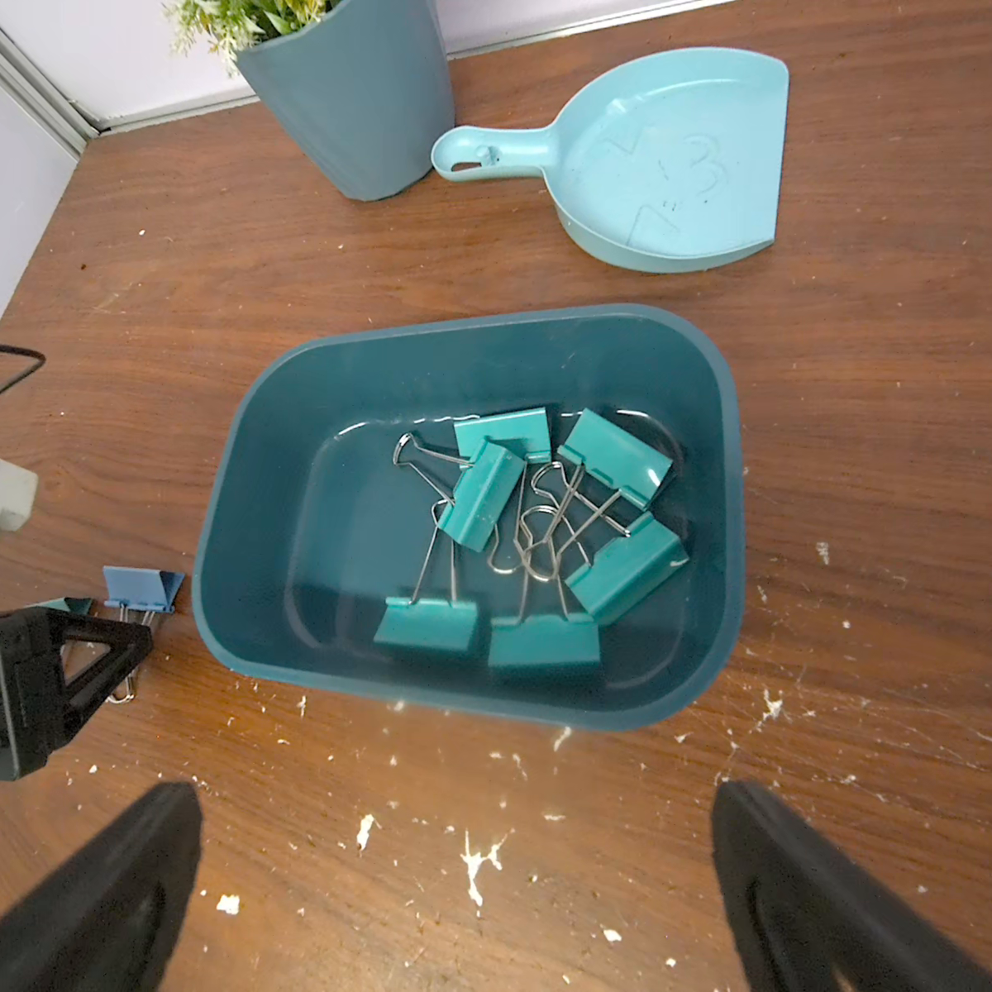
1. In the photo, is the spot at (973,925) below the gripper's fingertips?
Yes.
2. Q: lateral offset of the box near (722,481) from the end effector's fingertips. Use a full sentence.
Measured sideways from the fingers, the position of the box near (722,481) is 11.4 cm right.
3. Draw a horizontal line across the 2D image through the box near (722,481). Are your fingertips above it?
No.
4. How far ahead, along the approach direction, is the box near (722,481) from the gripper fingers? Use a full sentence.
Along the gripper's pointing direction, the box near (722,481) lies ahead of the fingertips by 13.3 cm.
